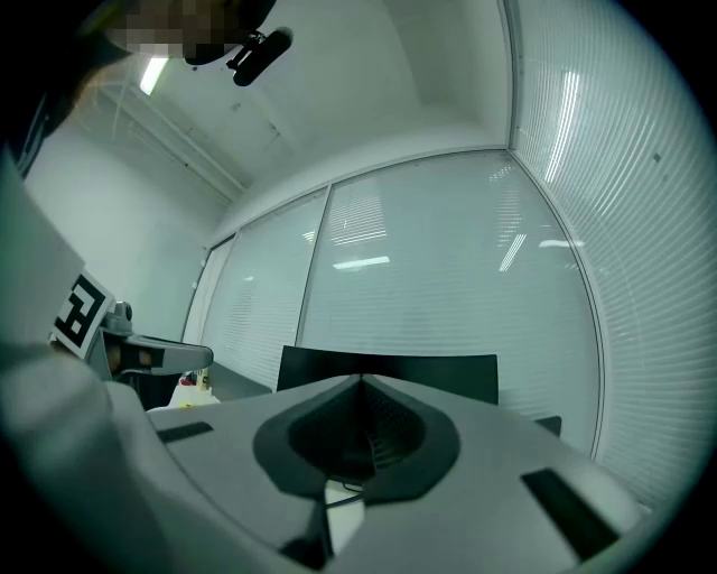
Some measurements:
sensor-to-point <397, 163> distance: 943 millimetres
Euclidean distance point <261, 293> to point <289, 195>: 945 millimetres
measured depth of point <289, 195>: 1364 millimetres
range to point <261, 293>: 1024 millimetres
